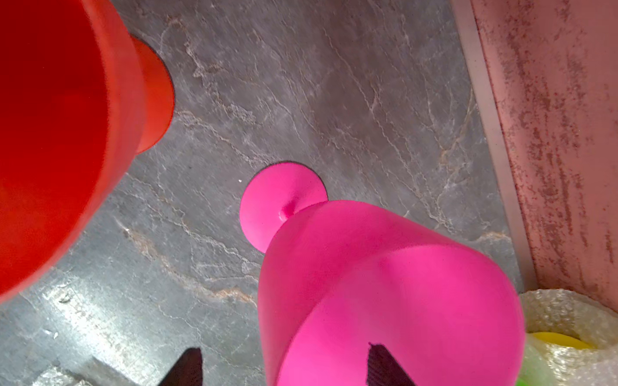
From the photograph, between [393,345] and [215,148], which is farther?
[215,148]

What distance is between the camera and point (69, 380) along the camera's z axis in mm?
211

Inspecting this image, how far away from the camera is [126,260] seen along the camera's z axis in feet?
0.683

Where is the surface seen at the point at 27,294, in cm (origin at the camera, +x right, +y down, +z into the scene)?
(-19.9, 6.7, 19.1)

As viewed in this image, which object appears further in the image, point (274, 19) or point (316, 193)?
point (316, 193)

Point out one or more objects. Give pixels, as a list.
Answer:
- pink wine glass (390, 319)

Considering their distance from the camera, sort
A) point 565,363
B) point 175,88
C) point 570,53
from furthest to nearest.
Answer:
point 565,363 > point 570,53 > point 175,88

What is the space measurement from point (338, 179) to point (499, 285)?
0.166 metres

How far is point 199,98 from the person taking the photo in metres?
0.202

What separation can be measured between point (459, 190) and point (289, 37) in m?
0.208

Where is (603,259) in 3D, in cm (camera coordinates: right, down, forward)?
(27.0, 5.8, 29.4)

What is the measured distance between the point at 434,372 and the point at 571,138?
9.58 inches

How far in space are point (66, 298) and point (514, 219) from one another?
1.407ft

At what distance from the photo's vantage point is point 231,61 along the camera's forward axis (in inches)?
8.01

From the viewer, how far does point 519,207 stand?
0.341 meters

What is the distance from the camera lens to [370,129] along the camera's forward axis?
25.1cm

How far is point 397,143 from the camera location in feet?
0.863

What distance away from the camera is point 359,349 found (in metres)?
0.141
